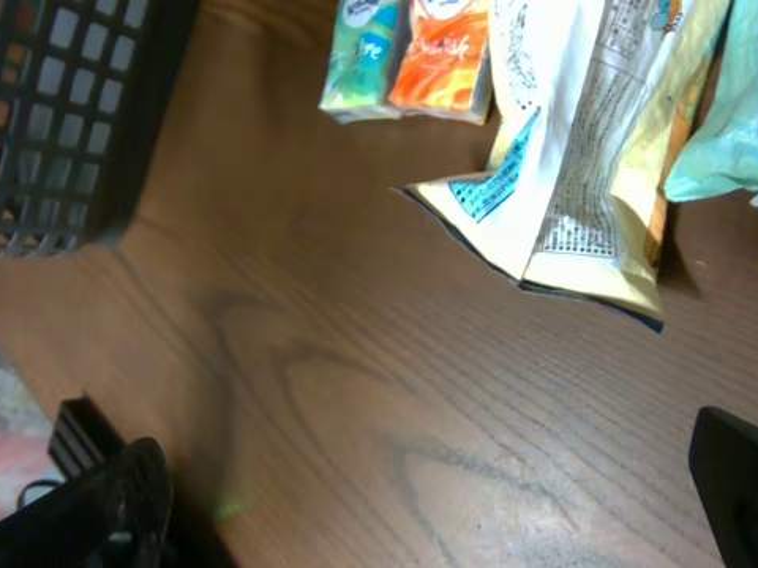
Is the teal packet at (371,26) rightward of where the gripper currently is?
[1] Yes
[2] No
2
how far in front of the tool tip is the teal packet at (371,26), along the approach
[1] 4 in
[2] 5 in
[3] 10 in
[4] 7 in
3
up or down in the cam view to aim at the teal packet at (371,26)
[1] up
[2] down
1
